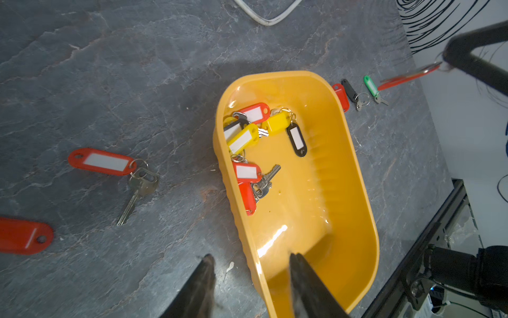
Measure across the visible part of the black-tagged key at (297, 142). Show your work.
Actual span ≈ 4.9 cm
Endpoints: (290, 123), (303, 156)
Span in the image = √((303 − 290)² + (156 − 123)²) = 35 px
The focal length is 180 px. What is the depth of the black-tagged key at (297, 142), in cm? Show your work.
Depth = focal length × actual span ÷ span in the image = 180 × 4.9 ÷ 35 = 25.2 cm
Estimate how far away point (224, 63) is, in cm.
22.9
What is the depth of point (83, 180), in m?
0.16
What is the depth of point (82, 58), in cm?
16.5
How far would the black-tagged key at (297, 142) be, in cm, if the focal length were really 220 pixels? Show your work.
Depth = focal length × actual span ÷ span in the image = 220 × 4.9 ÷ 35 = 30.8 cm
